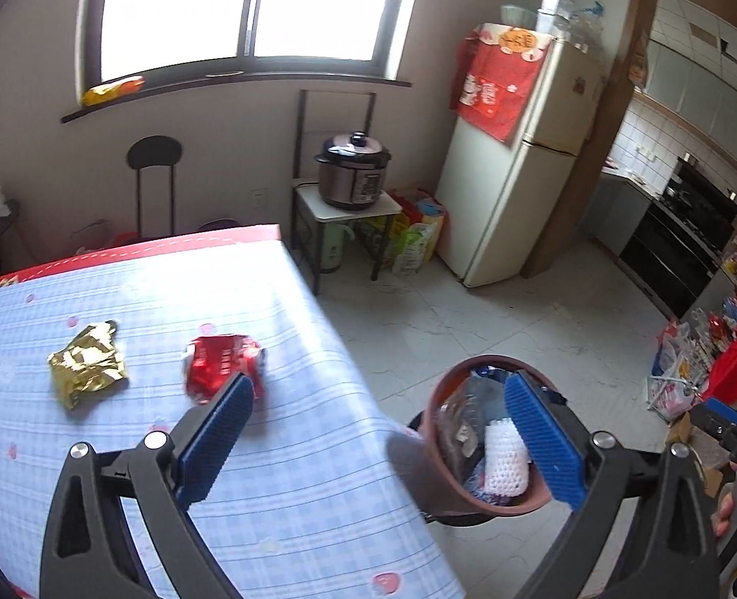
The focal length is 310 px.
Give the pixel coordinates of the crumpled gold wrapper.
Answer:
[88,364]

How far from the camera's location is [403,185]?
67.83 inches

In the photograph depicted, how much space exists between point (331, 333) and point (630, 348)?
2161mm

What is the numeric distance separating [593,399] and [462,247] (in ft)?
3.591

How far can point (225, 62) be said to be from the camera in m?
0.920

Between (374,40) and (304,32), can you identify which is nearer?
(304,32)

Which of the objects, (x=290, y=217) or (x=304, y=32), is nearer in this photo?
(x=304, y=32)

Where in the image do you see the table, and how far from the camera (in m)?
(278, 470), 0.283 m

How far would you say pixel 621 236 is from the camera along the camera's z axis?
7.270 ft

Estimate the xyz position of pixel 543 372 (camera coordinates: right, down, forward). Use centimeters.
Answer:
(85.6, 36.5, 134.1)

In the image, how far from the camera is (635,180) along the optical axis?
77.62 inches

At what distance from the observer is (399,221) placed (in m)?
1.550

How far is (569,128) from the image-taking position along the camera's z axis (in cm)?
106.7

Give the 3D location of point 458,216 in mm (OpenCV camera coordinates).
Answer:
(475, -436, 1570)

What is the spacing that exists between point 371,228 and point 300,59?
90.8 cm

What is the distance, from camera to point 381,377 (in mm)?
1220

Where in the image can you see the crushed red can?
(224, 368)

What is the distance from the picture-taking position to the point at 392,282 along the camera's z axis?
1.610 meters

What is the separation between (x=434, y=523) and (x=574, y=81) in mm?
1775

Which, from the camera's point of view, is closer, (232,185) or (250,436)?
(250,436)
